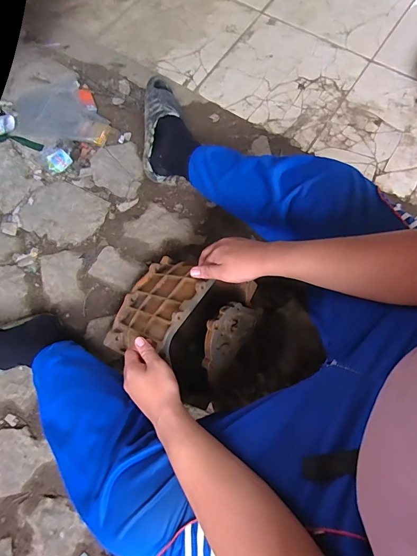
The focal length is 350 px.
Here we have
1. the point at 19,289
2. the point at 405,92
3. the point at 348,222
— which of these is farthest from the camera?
the point at 405,92

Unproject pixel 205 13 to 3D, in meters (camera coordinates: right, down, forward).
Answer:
(-0.010, -0.871, 1.149)

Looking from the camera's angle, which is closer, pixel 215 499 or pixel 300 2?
pixel 215 499

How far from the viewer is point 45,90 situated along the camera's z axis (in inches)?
42.32

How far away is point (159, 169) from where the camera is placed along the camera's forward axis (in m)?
0.946

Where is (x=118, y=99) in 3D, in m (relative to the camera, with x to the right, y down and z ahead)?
(-0.277, -0.551, 1.076)

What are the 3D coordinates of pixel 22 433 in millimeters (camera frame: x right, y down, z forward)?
(-441, 369, 826)

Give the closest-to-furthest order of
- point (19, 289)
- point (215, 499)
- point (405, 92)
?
point (215, 499) → point (19, 289) → point (405, 92)

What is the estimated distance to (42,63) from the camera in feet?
3.602

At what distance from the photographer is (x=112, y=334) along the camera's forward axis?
2.512 ft

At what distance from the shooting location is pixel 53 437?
0.637 metres

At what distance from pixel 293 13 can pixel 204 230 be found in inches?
32.74

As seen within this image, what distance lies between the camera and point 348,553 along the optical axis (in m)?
0.383

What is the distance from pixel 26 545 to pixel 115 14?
1534mm

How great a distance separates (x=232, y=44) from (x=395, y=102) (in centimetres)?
54.2

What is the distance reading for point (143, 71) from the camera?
1.096 meters

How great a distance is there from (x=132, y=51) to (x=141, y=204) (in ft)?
1.771

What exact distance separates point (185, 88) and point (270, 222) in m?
0.623

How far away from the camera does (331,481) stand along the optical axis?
1.353 ft

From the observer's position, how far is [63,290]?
92.4cm

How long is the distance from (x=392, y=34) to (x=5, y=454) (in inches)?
64.38

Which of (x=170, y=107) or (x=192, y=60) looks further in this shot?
(x=192, y=60)

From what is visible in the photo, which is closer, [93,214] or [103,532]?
[103,532]
